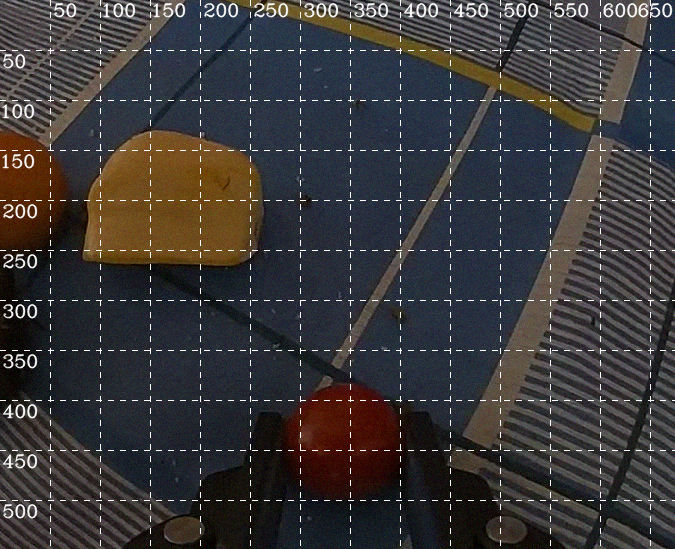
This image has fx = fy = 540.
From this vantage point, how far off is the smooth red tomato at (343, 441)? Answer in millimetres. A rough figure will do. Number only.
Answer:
106
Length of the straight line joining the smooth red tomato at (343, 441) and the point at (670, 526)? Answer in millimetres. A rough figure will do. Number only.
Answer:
90
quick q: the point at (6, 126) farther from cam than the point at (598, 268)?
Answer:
Yes
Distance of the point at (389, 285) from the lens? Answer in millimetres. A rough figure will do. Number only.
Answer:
141
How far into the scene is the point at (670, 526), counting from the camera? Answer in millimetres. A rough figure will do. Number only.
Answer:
106
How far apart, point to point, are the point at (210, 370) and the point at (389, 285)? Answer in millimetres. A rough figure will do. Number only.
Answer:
52
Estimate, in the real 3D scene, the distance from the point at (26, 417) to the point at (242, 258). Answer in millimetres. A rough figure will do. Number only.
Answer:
78
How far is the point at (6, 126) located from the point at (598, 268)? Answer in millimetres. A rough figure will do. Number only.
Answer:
215
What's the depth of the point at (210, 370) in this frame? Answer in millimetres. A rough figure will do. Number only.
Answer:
134
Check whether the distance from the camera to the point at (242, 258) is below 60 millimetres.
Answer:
No
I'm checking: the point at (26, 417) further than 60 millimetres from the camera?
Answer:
Yes
